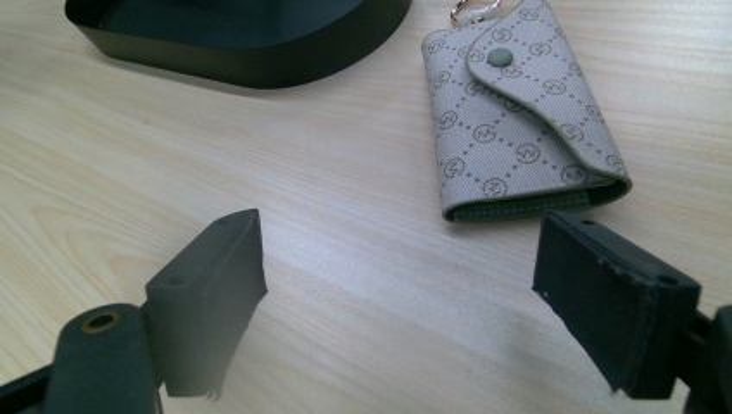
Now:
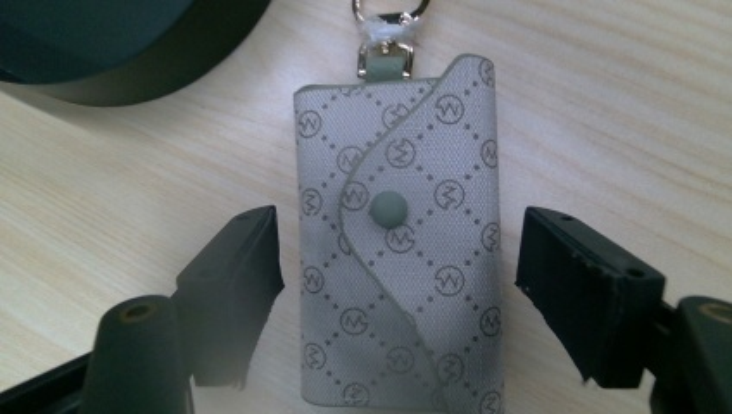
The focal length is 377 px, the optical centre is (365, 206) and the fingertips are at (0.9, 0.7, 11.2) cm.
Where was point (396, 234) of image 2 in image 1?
[508, 69]
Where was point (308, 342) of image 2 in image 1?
[449, 159]
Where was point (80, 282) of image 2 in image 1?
[254, 187]
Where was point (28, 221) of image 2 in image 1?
[220, 155]
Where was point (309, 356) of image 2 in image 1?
[450, 170]
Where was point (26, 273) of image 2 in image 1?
[210, 186]
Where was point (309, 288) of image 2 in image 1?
[445, 127]
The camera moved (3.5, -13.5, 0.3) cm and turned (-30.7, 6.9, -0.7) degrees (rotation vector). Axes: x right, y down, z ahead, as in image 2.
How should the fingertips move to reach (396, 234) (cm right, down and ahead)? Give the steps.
In image 1: (508, 69)
Lens distortion: small
With the camera's turn undone = (508, 69) rotated by (30.7, -6.9, 0.7) degrees = (514, -233)
Parallax in y = -233 − 234 = -467 px
Pixels from centre = -233 − 206 = -439 px
Depth = (focal length × move down − pixels from centre × move ahead) ÷ parallax = (377 × (-13.5) − (-439) × 0.3) ÷ (-467) = (-5089.5 − (-131.7)) ÷ (-467) = -4957.8 ÷ (-467) = 10.6 cm
Right of the camera = (x − centre x) × depth ÷ focal length = (396 − 365) × 10.6 ÷ 377 = 0.9 cm
Down from the camera = (y − centre y) × depth ÷ focal length = (234 − 206) × 10.6 ÷ 377 = 0.8 cm
From the fingertips = (right, down, depth) − fingertips = (0.9, 0.8, 10.6) − (0.9, 0.7, 11.2) = (0.0, 0.1, -0.6) cm
Between the fingers? yes
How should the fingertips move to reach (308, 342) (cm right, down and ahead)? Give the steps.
In image 1: (449, 159)
Lens distortion: small
With the camera's turn undone = (449, 159) rotated by (30.7, -6.9, 0.7) degrees = (418, -81)
Parallax in y = -81 − 342 = -423 px
Pixels from centre = -81 − 206 = -287 px
Depth = (focal length × move down − pixels from centre × move ahead) ÷ parallax = (377 × (-13.5) − (-287) × 0.3) ÷ (-423) = (-5089.5 − (-86.1)) ÷ (-423) = -5003.4 ÷ (-423) = 11.8 cm
Right of the camera = (x − centre x) × depth ÷ focal length = (308 − 365) × 11.8 ÷ 377 = -1.8 cm
Down from the camera = (y − centre y) × depth ÷ focal length = (342 − 206) × 11.8 ÷ 377 = 4.3 cm
From the fingertips = (right, down, depth) − fingertips = (-1.8, 4.3, 11.8) − (0.9, 0.7, 11.2) = (-2.7, 3.6, 0.6) cm
Between the fingers? no
